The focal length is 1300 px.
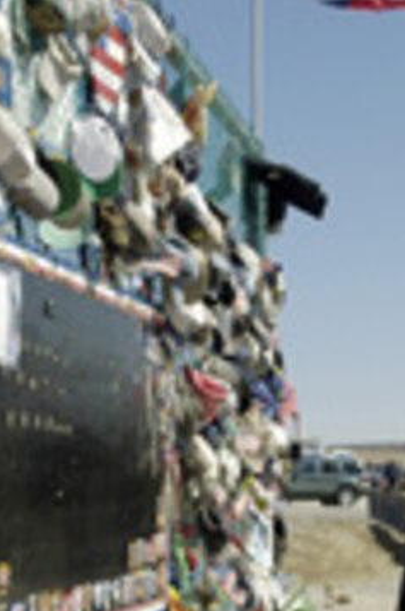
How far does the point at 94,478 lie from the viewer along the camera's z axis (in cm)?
549

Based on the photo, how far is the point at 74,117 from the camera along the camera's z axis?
17.6 ft

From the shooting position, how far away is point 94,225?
554 cm

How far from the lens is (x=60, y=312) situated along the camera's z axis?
16.5 ft

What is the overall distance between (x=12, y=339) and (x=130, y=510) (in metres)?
1.68

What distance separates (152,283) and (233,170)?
8.59 feet

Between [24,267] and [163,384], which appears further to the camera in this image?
[163,384]

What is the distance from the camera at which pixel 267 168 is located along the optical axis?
9615mm

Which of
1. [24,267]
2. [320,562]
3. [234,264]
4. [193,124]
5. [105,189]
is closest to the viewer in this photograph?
[24,267]

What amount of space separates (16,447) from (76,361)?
700 millimetres

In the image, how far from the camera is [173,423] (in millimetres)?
6808

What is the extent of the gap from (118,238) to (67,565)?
143cm

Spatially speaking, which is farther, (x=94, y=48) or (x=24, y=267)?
(x=94, y=48)

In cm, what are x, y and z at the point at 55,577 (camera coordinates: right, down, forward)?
(-57, 105, 498)

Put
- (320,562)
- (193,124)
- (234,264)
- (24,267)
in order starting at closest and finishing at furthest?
(24,267), (193,124), (234,264), (320,562)

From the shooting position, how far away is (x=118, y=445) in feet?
19.0

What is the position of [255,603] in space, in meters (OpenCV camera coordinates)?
(0.34, 1.94, 8.34)

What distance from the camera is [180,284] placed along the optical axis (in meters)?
6.69

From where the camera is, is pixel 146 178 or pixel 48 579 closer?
pixel 48 579

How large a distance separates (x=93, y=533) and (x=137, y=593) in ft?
2.32

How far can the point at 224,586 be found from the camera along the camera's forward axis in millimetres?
7778

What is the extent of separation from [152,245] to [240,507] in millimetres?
2591

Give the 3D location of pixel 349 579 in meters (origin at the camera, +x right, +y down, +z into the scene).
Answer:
(2.03, 3.77, 17.63)
